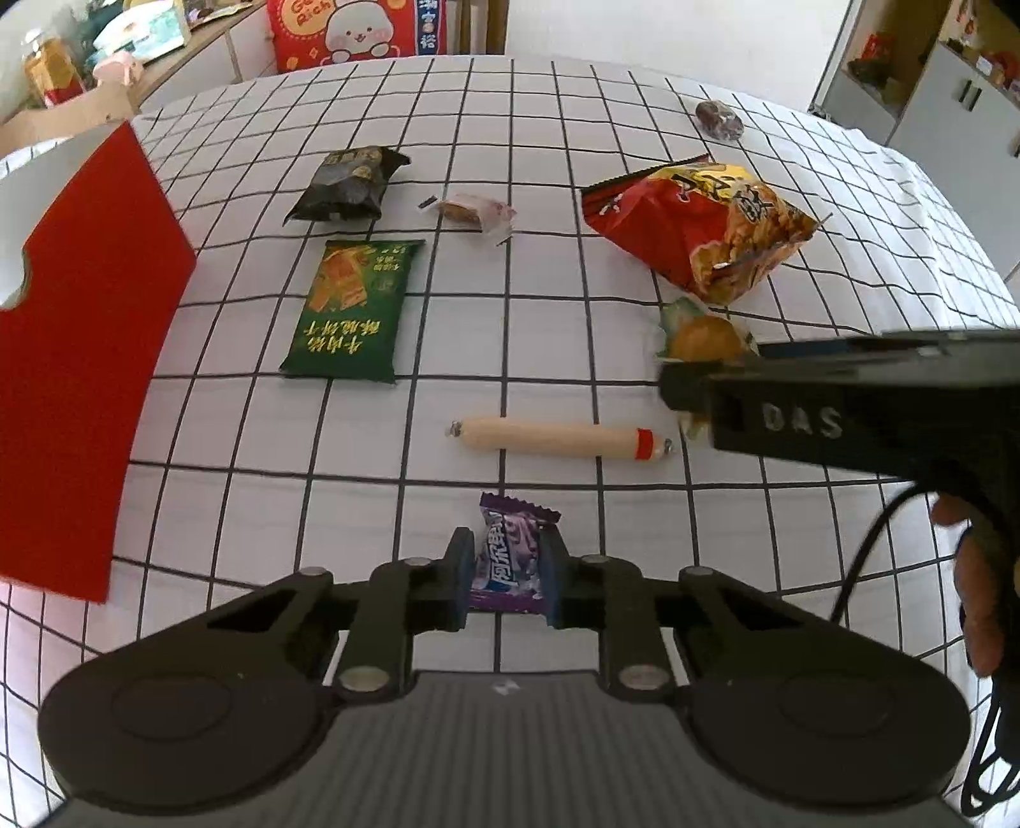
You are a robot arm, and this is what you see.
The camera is 17.3 cm above the work surface.
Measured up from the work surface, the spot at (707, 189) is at 5.7 cm.
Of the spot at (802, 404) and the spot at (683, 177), the spot at (802, 404) is higher.
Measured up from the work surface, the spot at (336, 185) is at 2.7 cm.
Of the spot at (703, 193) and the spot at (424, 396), the spot at (424, 396) is lower.
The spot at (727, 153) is 0.0 cm above the work surface.
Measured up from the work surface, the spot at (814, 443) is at 10.2 cm.
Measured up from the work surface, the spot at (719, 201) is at 5.7 cm.
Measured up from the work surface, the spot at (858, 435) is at 11.2 cm.
